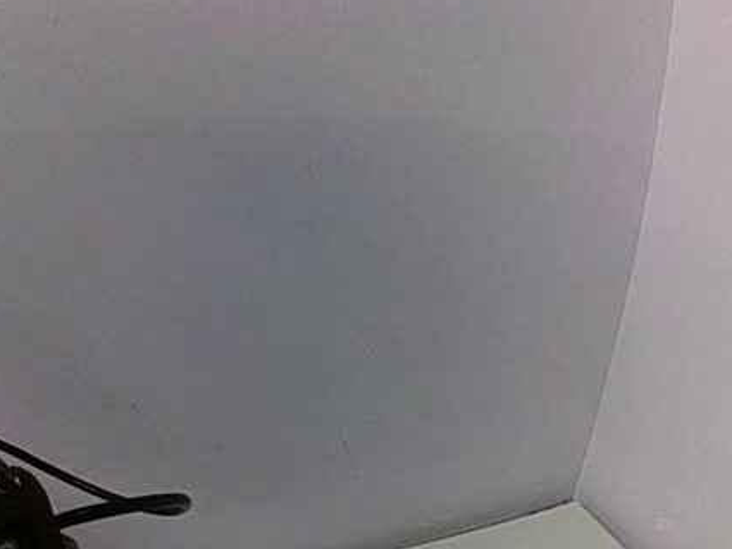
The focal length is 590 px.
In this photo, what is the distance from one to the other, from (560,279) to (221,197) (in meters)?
0.38

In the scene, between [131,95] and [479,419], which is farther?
[479,419]

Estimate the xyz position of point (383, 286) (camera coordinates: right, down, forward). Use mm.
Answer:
(17, 12, 568)

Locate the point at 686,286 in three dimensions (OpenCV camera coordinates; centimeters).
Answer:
(36.0, 0.8, 60.1)

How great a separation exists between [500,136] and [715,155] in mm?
242

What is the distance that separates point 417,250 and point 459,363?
0.14 meters

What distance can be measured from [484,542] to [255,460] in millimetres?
313

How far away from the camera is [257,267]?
51.6 centimetres

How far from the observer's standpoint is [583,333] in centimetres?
68.9

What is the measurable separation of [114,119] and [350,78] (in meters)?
0.20

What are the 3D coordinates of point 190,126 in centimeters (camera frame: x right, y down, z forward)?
(-14.1, -12.1, 45.6)

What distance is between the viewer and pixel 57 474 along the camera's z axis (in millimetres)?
496

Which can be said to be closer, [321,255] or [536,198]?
[321,255]

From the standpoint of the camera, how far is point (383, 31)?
1.596 ft

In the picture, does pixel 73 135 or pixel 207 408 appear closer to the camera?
pixel 73 135

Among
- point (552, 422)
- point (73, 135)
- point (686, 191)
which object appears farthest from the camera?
point (552, 422)

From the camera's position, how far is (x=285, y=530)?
24.23 inches

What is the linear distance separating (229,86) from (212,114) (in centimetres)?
2.6

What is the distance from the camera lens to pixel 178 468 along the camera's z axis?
1.793ft

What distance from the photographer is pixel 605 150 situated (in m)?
0.62

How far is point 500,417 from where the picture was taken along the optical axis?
679 millimetres

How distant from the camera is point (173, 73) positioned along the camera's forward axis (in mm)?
437

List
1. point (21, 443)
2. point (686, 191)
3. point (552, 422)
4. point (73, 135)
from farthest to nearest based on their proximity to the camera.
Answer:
point (552, 422), point (686, 191), point (21, 443), point (73, 135)
